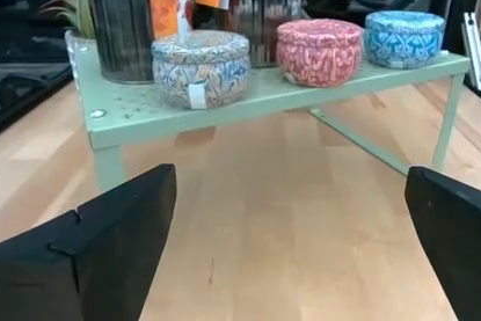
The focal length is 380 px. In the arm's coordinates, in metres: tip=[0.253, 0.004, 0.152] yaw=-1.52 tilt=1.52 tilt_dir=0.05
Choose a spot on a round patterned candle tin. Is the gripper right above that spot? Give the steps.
Round patterned candle tin: at (201, 58)
Where the gripper would land: below the picture
Gap right in the picture ≈ -0.042 m
Gap up in the picture ≈ 0.116 m
Picture right, in the arm's axes = (cos(yaw), sin(yaw)) = (cos(-1.52), sin(-1.52)) = (0.051, -0.999)
Picture up, in the arm's axes = (-sin(yaw), cos(yaw)) = (0.999, 0.051)
Move = gap right × picture right + gap up × picture up = -0.042 × (0.051, -0.999) + 0.116 × (0.999, 0.051) = (0.114, 0.048) m
New position = tip + move = (0.253, 0.004) + (0.114, 0.048) = (0.367, 0.052) m
Length of the move = √(0.114² + 0.048²) = 0.124 m
Lined up (within 0.02 m)? 0.124 ≥ 0.02, so no
